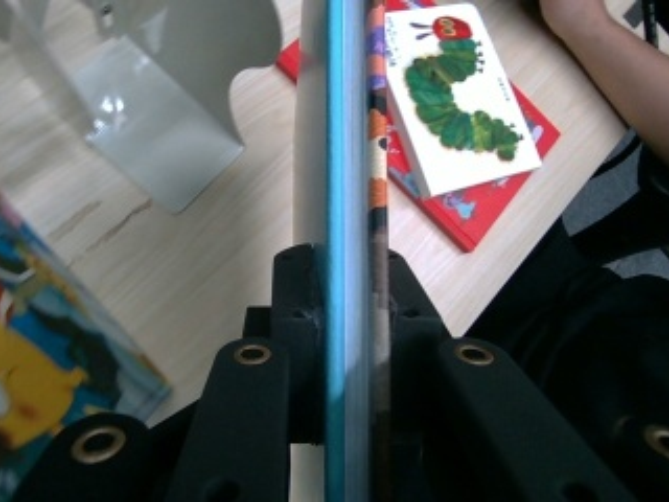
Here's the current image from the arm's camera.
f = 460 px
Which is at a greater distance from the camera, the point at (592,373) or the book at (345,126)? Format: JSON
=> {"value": "point at (592,373)"}
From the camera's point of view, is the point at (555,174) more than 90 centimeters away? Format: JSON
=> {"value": false}
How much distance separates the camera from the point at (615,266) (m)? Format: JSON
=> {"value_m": 1.483}
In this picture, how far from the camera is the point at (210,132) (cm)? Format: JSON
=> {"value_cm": 36.8}
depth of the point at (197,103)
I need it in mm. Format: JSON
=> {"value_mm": 369}
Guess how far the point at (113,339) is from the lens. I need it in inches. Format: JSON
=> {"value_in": 12.0}
